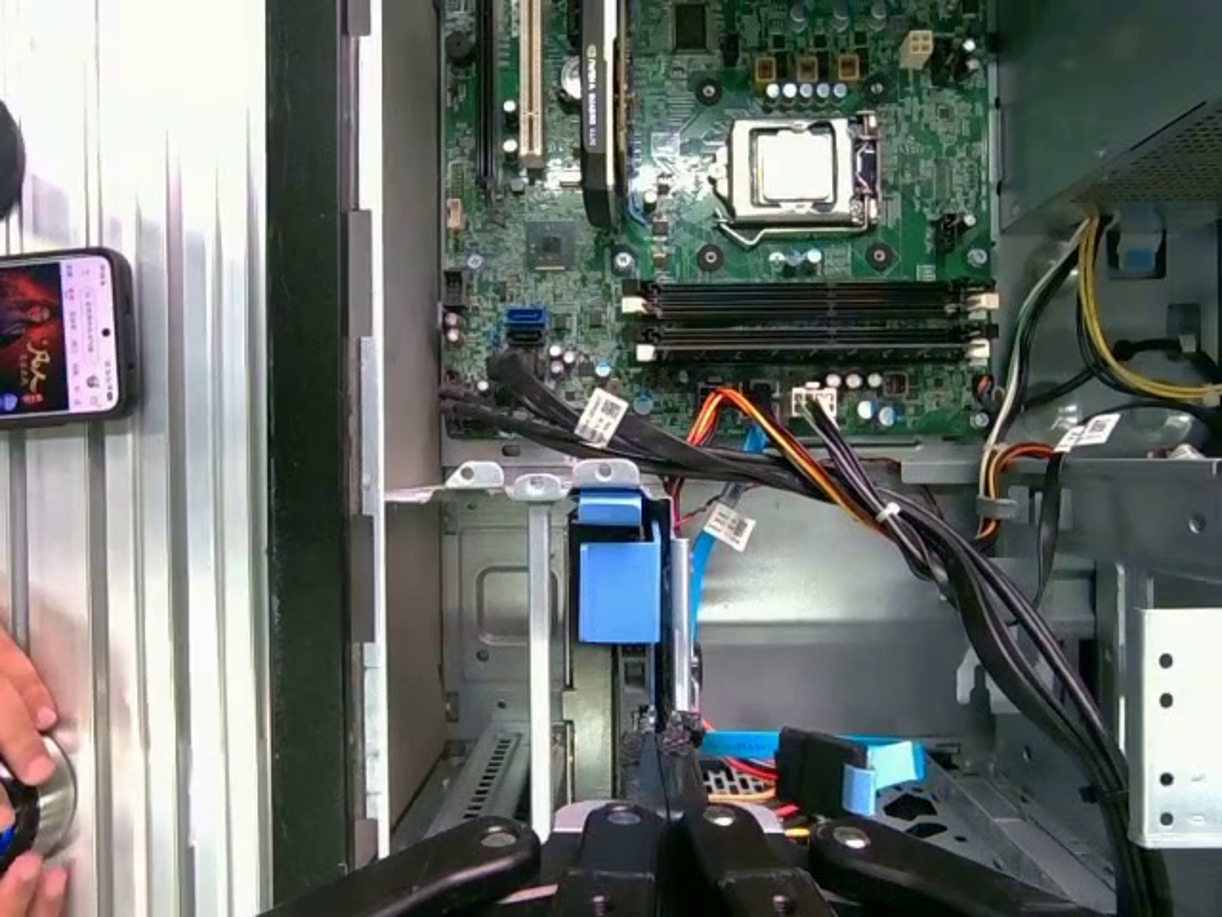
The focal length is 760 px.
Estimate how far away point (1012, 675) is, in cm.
22.9
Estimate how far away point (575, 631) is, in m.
0.20
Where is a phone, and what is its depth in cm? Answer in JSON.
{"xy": [67, 335], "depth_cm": 34.6}
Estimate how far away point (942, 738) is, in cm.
35.1
